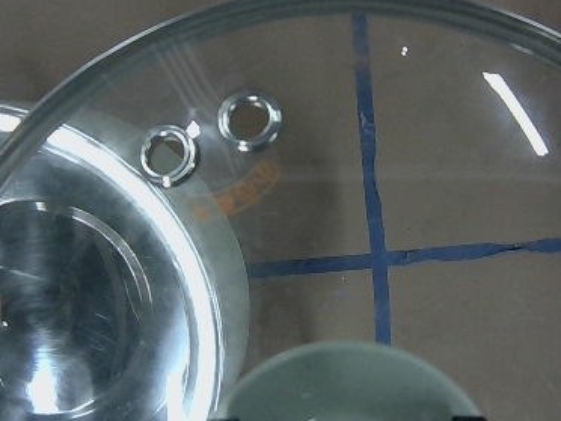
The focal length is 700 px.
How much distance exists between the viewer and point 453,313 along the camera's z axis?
45.5 cm

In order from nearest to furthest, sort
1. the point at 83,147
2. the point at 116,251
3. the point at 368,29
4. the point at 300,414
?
the point at 300,414 < the point at 83,147 < the point at 116,251 < the point at 368,29

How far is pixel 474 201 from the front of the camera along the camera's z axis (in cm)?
44.8

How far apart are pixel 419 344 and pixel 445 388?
0.306 metres

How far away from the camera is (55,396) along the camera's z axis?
0.393 meters

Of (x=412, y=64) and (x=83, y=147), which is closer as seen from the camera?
(x=83, y=147)

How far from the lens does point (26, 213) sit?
1.246 ft

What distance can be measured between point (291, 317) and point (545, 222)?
0.176 meters

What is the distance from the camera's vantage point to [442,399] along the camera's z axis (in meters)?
0.157

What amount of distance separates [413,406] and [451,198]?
0.307 meters

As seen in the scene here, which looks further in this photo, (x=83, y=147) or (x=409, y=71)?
(x=409, y=71)

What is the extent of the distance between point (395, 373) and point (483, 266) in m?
0.306

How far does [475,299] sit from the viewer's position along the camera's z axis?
0.454 meters

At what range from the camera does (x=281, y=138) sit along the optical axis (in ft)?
1.465

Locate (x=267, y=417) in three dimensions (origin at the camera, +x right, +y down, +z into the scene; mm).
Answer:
(-3, 46, 157)

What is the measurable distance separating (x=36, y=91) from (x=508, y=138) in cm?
30.5

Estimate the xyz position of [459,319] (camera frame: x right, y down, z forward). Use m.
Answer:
(0.117, 0.071, 0.455)

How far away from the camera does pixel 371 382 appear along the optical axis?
6.36 inches

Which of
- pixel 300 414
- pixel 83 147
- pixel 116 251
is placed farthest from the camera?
pixel 116 251

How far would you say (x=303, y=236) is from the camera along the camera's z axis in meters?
0.453

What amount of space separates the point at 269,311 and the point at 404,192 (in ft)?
0.386

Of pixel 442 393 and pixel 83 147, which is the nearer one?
pixel 442 393

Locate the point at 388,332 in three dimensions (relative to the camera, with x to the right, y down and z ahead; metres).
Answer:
(0.071, 0.080, 0.457)
